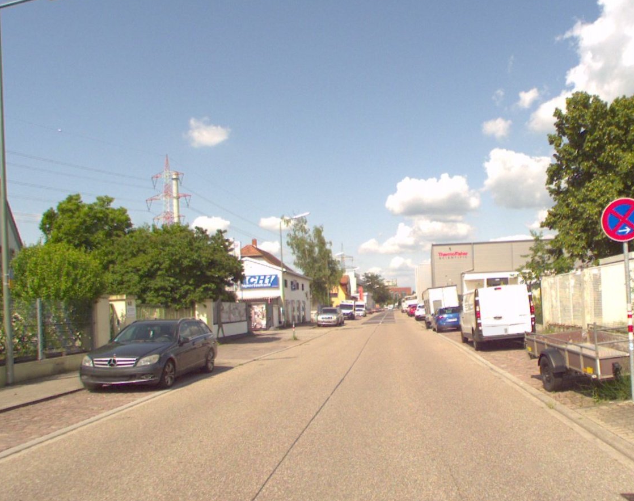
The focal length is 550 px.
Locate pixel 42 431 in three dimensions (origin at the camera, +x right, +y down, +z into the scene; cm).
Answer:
(-376, 252, 795)

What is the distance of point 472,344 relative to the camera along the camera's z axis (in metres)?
19.1

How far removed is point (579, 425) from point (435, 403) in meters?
2.27

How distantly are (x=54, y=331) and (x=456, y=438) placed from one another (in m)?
13.7

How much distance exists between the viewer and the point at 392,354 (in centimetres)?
1684

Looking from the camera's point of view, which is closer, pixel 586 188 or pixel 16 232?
pixel 586 188

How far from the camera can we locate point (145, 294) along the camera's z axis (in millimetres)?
26733

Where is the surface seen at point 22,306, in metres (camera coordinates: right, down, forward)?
(-7.83, 1.57, 15.83)

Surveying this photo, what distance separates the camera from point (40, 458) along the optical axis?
6.47m

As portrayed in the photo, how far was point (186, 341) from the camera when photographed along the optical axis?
12.8m

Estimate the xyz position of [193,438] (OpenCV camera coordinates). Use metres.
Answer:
(-1.49, 2.30, 6.82)

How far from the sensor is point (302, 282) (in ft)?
178

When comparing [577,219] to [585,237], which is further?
[577,219]

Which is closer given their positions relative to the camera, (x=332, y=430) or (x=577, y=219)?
(x=332, y=430)

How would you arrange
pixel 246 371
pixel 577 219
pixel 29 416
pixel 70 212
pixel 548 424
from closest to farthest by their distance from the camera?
pixel 548 424 < pixel 29 416 < pixel 246 371 < pixel 577 219 < pixel 70 212

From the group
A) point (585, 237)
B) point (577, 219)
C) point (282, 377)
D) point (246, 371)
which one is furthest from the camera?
point (577, 219)

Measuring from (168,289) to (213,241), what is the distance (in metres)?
3.58

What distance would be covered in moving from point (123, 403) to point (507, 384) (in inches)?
278

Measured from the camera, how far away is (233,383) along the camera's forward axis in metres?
12.0

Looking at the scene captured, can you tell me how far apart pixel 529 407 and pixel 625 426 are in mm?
1784

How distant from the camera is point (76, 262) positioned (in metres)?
16.4

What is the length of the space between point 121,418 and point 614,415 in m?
7.09

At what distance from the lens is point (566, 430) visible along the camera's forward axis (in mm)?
6250
